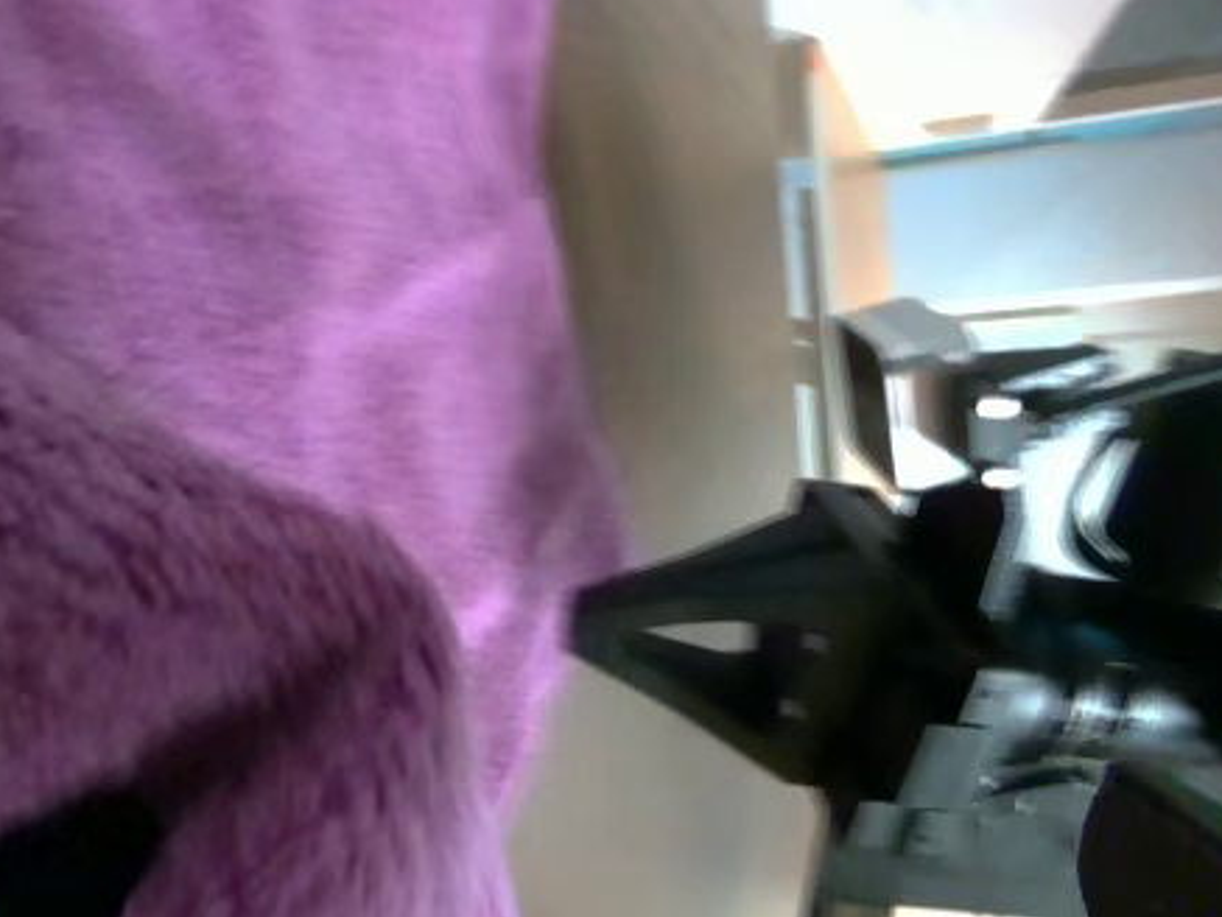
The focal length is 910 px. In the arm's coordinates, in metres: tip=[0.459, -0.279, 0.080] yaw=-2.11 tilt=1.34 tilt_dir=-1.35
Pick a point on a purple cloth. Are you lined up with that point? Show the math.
Purple cloth: at (160, 370)
Spot straight below the gripper: (15, 780)
Error right in the image ≈ 0.010 m
Error up in the image ≈ 0.063 m
Image right, in the arm's axes = (cos(yaw), sin(yaw)) = (cos(-2.11), sin(-2.11)) = (-0.513, -0.858)
Image up, in the arm's axes = (-sin(yaw), cos(yaw)) = (0.858, -0.513)
Move = error right × image right + error up × image up = 0.010 × (-0.513, -0.858) + 0.063 × (0.858, -0.513) = (0.049, -0.041) m
Target = tip + move = (0.459, -0.279) + (0.049, -0.041) = (0.508, -0.320) m
Distance to move = √(0.049² + (-0.041)²) = 0.064 m
Lined up (within 0.02 m)? 0.064 ≥ 0.02, so no
